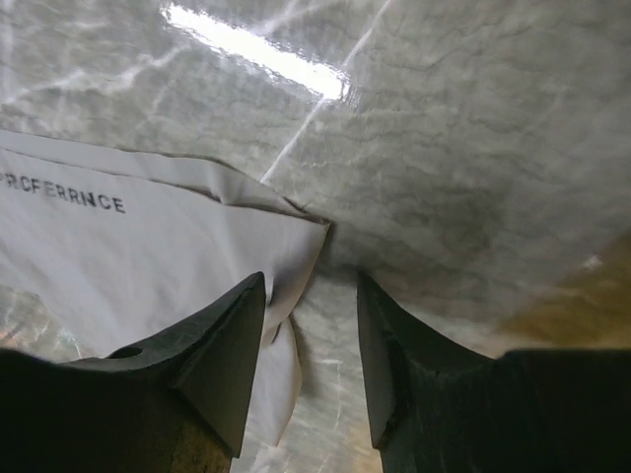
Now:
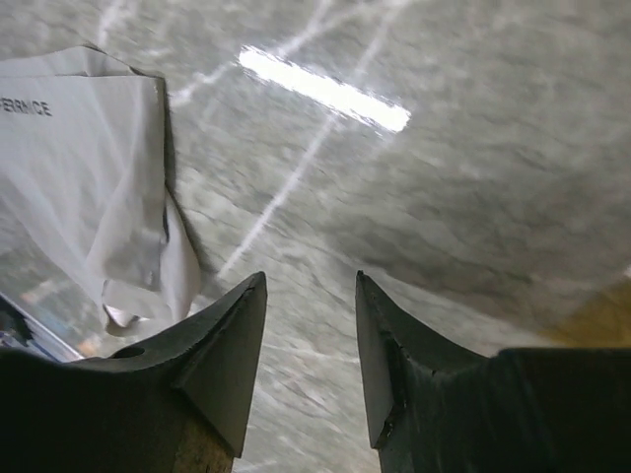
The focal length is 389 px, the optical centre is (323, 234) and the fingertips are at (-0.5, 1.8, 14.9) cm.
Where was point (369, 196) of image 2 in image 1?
[350, 201]
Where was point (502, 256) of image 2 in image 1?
[490, 265]
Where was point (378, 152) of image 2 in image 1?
[363, 155]
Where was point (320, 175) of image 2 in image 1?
[295, 178]
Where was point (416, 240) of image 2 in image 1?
[401, 248]
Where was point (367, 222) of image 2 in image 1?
[346, 227]
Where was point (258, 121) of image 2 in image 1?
[221, 115]
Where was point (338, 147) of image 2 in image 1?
[317, 148]
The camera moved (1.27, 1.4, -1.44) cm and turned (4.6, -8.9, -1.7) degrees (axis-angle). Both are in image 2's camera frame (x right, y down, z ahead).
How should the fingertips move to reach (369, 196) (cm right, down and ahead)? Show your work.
In image 1: (350, 201)
Lens distortion: small
Corrected for the turn = (350, 201) rotated by (-4.6, 8.9, 1.7) degrees = (412, 234)
Shift in x = 412 − 369 = 43 px
Pixels from centre = 412 − 323 = 89 px
Depth = (focal length × move right − pixels from centre × move ahead) ÷ shift = (389 × 1.27 − 89 × (-1.44)) ÷ 43 = (494.03 − (-128.16)) ÷ 43 = 622.19 ÷ 43 = 14.5 cm
Right of the camera = (x − centre x) × depth ÷ focal length = (369 − 323) × 14.5 ÷ 389 = 1.7 cm
Down from the camera = (y − centre y) × depth ÷ focal length = (196 − 234) × 14.5 ÷ 389 = -1.4 cm
From the fingertips = (right, down, depth) − fingertips = (1.7, -1.4, 14.5) − (-0.5, 1.8, 14.9) = (2.2, -3.2, -0.4) cm
Between the fingers? no
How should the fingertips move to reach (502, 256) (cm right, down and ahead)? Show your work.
In image 1: (490, 265)
Lens distortion: small
Corrected for the turn = (490, 265) rotated by (-4.6, 8.9, 1.7) degrees = (568, 307)
Shift in x = 568 − 502 = 66 px
Pixels from centre = 568 − 323 = 245 px
Depth = (focal length × move right − pixels from centre × move ahead) ÷ shift = (389 × 1.27 − 245 × (-1.44)) ÷ 66 = (494.03 − (-352.8)) ÷ 66 = 846.83 ÷ 66 = 12.8 cm
Right of the camera = (x − centre x) × depth ÷ focal length = (502 − 323) × 12.8 ÷ 389 = 5.9 cm
Down from the camera = (y − centre y) × depth ÷ focal length = (256 − 234) × 12.8 ÷ 389 = 0.7 cm
From the fingertips = (right, down, depth) − fingertips = (5.9, 0.7, 12.8) − (-0.5, 1.8, 14.9) = (6.4, -1.1, -2.1) cm
Between the fingers? no
